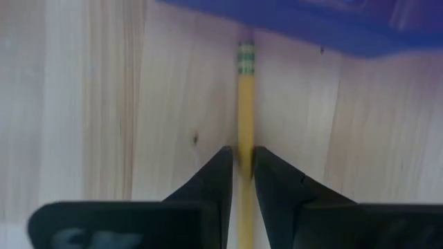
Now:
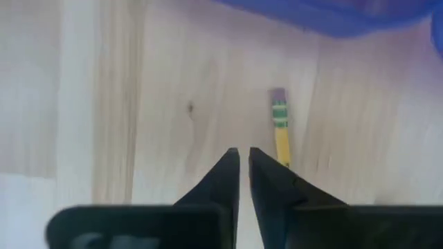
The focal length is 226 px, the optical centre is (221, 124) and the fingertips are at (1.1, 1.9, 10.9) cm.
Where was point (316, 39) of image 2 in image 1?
[337, 60]
